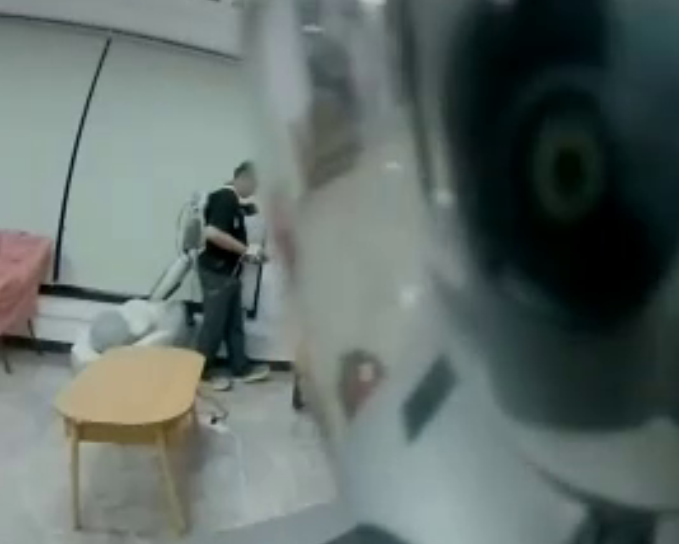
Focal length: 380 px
1. Of the surface at (324, 491) and the surface at (255, 451), is the latter farther from the camera? Return JSON.
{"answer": true}
2. How far is it from the surface at (324, 491) over to the surface at (192, 476)? Use m. A rough figure will do. Return JSON.
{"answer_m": 0.6}
3. What depth would a depth sensor at the camera report for the surface at (250, 306)? Use m. A rough figure will do. Return JSON.
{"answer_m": 3.5}
4. Can you measure the surface at (250, 306) to the surface at (204, 451)? Use m. A rough figure will do. Return JSON.
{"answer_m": 1.7}
5. Please tell me the depth of the surface at (204, 451) as seen from the camera. Use m. A rough figure will do. Return JSON.
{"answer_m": 2.0}
6. What is the distance between the camera and the surface at (192, 476)? Use m. A rough figure will do. Return JSON.
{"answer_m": 1.7}
